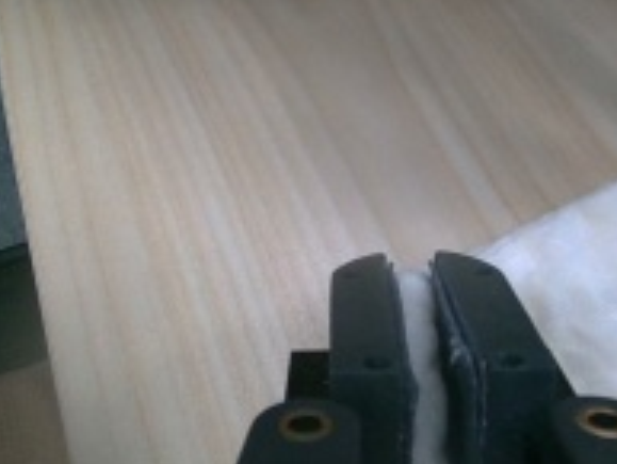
1. I wonder if point x=564, y=4 is further away from the camera than point x=452, y=347. (Y/N)
Y
2. Of point x=410, y=411 and point x=212, y=171, which has the smaller depth? Reply in plain English.
Point x=410, y=411, by the look of it.
3. What's the depth to point x=155, y=392, in cm? Reply in plain English.
The depth is 11.9 cm.
